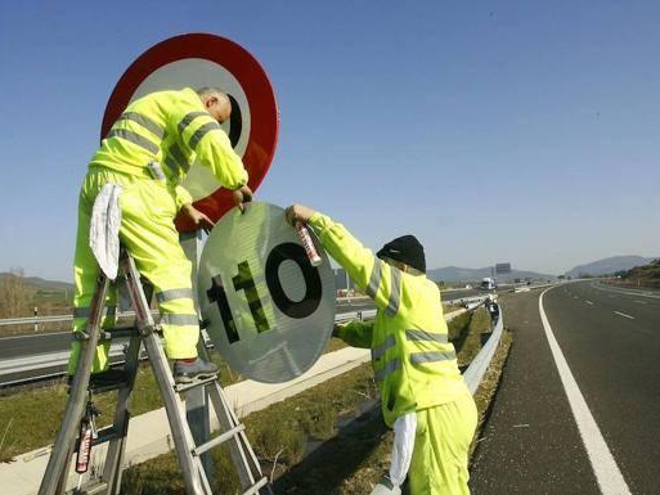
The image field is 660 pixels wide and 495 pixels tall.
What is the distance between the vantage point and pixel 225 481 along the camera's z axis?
12.8 feet

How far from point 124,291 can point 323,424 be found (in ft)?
13.8

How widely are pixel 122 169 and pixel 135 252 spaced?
17.1 inches

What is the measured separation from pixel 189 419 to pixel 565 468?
336 centimetres

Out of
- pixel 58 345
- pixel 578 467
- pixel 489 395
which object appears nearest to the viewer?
pixel 578 467

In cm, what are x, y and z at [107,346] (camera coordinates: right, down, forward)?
(-102, 46, 244)

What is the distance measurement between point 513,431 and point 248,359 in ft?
13.1

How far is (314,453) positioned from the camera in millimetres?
5248

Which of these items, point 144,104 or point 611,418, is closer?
point 144,104

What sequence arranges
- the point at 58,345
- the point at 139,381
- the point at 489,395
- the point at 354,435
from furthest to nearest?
the point at 58,345 > the point at 139,381 > the point at 489,395 > the point at 354,435

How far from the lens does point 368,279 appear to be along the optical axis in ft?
9.08

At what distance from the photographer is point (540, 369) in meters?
9.12

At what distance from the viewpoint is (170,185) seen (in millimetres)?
2603

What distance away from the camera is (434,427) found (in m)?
2.72

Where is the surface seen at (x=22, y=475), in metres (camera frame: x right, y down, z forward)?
(-2.65, 1.96, 4.57)

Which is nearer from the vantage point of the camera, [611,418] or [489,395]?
[611,418]

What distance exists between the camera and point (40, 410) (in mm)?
7115

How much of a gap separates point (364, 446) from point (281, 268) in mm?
3151

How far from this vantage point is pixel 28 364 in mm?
8273

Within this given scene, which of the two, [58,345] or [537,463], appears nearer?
[537,463]

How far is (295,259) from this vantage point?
8.53 ft

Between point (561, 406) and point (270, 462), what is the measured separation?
12.4ft

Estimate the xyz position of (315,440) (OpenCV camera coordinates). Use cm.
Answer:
(-15, 212, 575)
